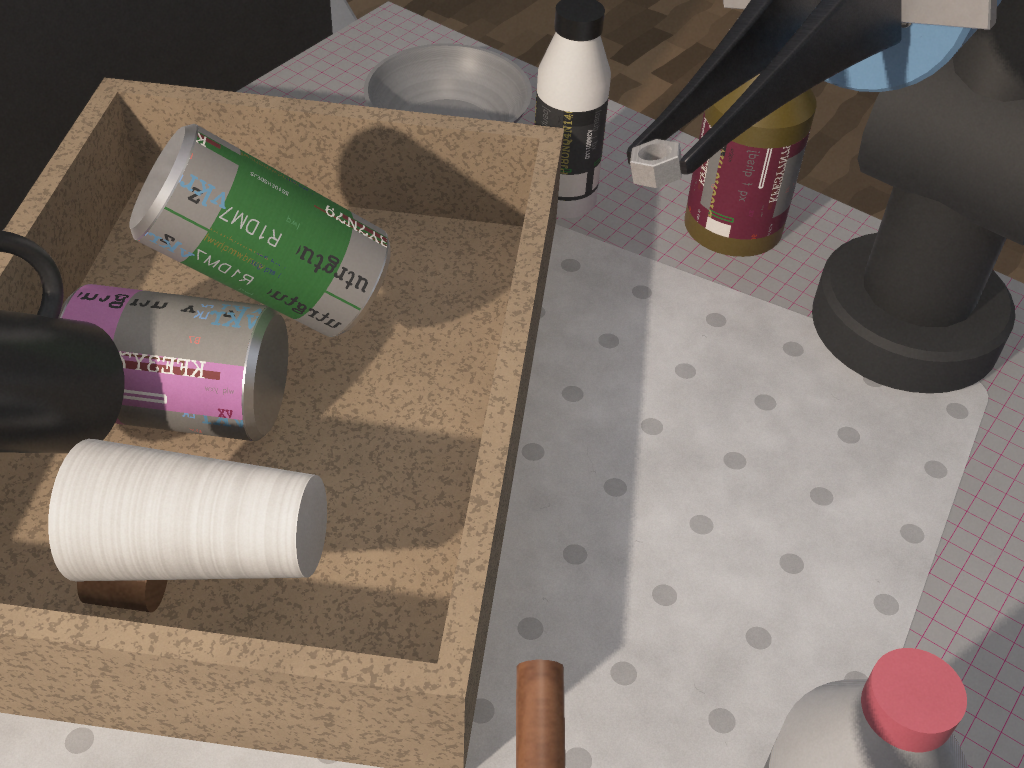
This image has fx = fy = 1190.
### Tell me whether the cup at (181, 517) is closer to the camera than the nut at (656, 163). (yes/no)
no

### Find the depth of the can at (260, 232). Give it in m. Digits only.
0.595

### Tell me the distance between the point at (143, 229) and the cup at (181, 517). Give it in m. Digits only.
0.156

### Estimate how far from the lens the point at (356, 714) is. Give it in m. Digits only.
0.506

